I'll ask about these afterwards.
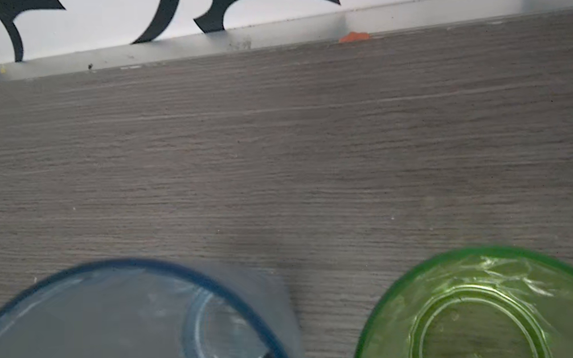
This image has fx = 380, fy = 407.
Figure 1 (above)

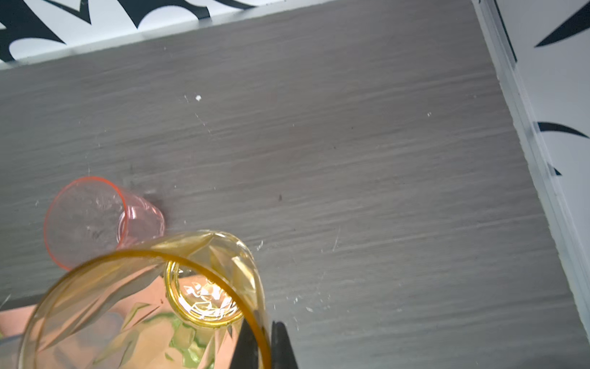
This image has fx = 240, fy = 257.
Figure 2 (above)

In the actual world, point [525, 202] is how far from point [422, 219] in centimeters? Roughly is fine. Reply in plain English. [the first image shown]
Between point [525, 202] and point [422, 219], the distance is 5 cm.

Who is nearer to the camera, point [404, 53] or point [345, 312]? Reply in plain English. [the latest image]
Of point [404, 53] and point [345, 312], nearest the camera position is point [345, 312].

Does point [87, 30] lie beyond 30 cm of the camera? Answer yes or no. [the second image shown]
yes

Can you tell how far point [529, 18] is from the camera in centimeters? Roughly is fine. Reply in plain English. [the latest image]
The image puts point [529, 18] at a depth of 37 cm.

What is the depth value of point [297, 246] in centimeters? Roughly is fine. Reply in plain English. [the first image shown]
The image puts point [297, 246] at a depth of 23 cm.

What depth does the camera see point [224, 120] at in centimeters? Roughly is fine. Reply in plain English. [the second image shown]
Along the camera's viewing axis, point [224, 120] is 33 cm out.

